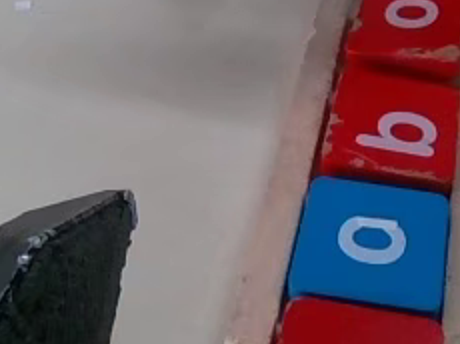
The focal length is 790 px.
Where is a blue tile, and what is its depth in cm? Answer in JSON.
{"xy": [369, 239], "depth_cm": 16.6}
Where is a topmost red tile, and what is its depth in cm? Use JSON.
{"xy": [409, 29], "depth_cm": 20.9}
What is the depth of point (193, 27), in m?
0.229
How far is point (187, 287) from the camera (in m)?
0.170
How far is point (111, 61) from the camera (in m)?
0.217
